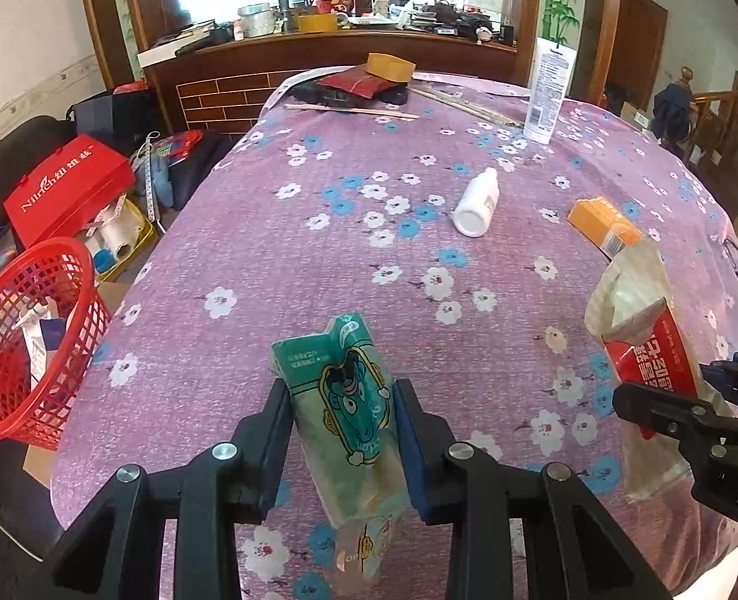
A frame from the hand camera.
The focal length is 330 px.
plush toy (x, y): can't see any plush toy
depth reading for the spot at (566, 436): 0.158 m
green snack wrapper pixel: (346, 407)
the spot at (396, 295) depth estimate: 0.222 m
